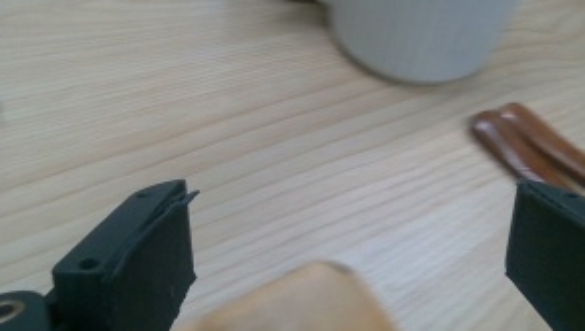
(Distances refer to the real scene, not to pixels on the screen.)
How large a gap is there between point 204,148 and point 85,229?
5.4cm

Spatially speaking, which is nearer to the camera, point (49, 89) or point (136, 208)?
point (136, 208)

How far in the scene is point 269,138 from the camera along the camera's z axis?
18.7 cm

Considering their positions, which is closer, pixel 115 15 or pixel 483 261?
pixel 483 261

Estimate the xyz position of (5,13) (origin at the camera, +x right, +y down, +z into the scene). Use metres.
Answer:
(-0.142, -0.075, 0.222)

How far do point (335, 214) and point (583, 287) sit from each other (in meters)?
0.106

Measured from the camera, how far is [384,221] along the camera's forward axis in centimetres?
16.7

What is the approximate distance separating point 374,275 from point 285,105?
0.285 feet

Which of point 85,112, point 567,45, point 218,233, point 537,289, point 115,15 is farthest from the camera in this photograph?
point 567,45

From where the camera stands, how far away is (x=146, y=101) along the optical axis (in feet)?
0.637

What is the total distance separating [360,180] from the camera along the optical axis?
0.582 feet

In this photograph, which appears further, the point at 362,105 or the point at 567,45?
the point at 567,45

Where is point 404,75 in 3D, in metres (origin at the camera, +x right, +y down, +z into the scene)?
(0.053, -0.042, 0.207)

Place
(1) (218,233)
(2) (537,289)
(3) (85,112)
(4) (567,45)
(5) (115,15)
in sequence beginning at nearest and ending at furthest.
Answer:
(2) (537,289) < (1) (218,233) < (3) (85,112) < (5) (115,15) < (4) (567,45)

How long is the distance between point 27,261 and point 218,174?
0.071 metres

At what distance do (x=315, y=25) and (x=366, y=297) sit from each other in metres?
0.155

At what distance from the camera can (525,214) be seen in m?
0.080

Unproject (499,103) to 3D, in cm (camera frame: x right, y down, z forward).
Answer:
(10.2, -3.0, 21.4)

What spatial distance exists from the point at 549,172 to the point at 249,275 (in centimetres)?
13.4

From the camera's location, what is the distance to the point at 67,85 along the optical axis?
196 millimetres

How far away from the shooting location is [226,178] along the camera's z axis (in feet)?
0.568

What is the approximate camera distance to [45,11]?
0.740 ft

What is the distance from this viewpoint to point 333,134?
0.630 ft
